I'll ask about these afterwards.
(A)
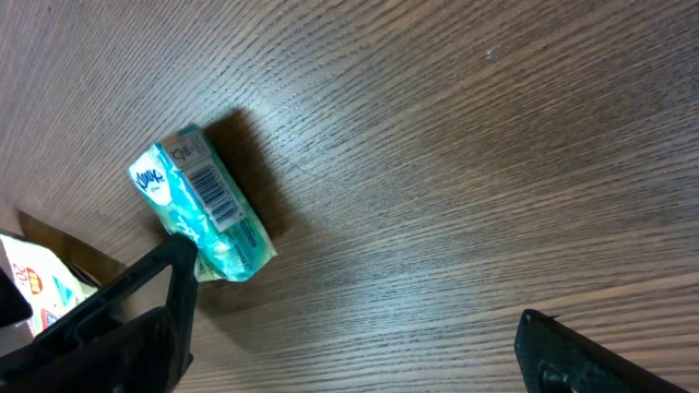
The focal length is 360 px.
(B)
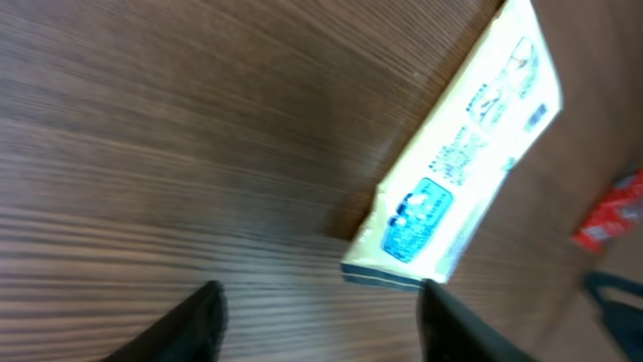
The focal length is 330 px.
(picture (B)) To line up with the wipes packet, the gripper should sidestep right.
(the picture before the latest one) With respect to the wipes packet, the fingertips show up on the right side of the frame.
